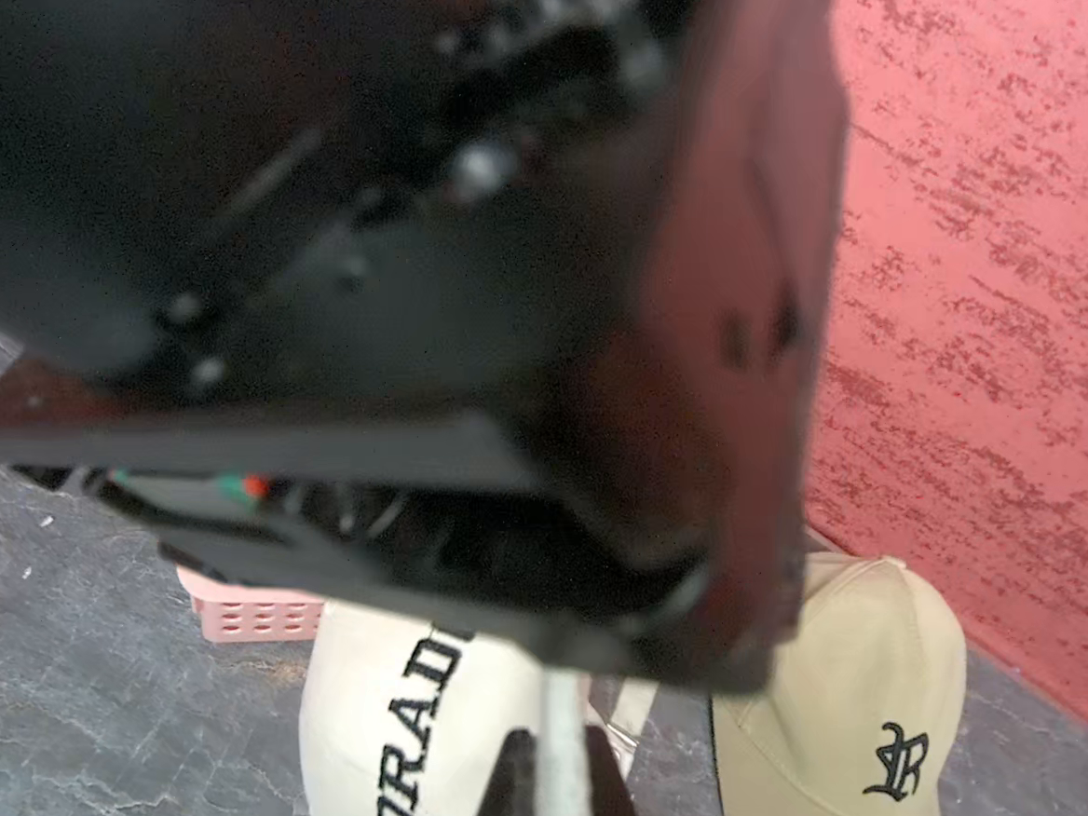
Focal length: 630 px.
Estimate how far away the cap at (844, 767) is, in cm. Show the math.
Physical size: about 13.7 cm
Endpoints: (718, 772), (943, 764)
Apparent size = sqrt((943 - 718)^2 + (772 - 764)^2) = 225 px
Depth = focal length * physical size / apparent size = 630 * 13.7 / 225 = 38.4 cm
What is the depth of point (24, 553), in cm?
33.1
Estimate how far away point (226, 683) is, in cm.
32.9
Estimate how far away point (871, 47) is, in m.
0.402
